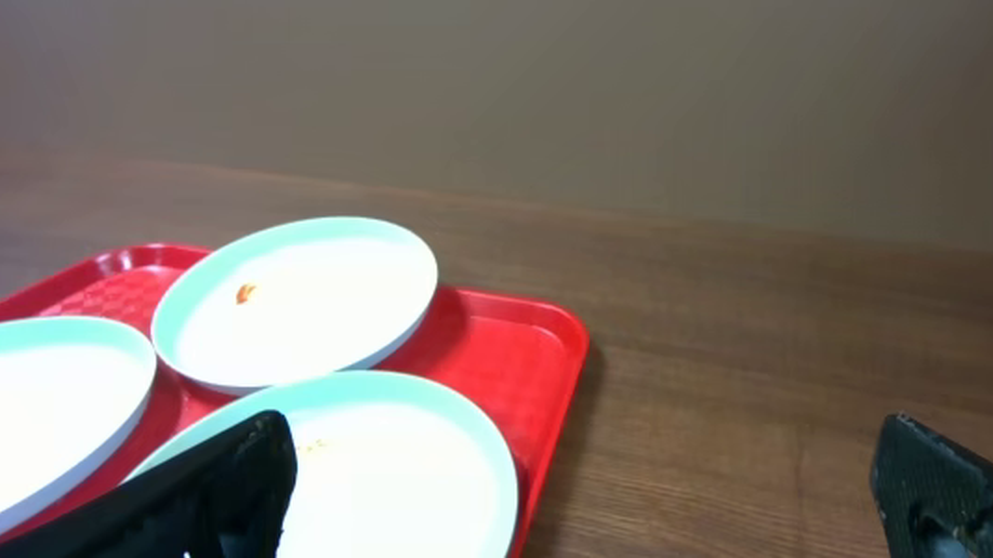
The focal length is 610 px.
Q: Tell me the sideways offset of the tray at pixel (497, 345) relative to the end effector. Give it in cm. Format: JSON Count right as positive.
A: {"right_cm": -6.1}
